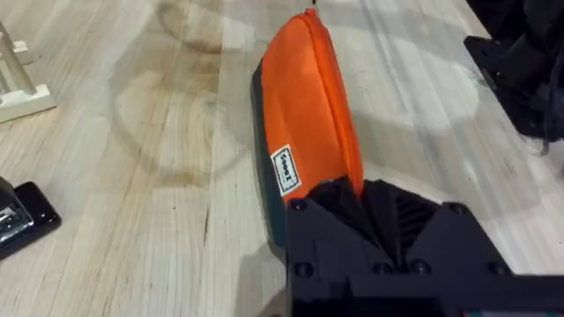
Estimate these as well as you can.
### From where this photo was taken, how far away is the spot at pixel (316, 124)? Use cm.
20.9 cm

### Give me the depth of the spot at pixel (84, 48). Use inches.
13.4 in

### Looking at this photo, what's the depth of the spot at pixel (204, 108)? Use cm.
32.6 cm

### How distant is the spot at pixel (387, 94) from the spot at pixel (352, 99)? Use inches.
2.0 in

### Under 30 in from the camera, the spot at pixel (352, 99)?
yes

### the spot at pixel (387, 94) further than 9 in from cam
yes

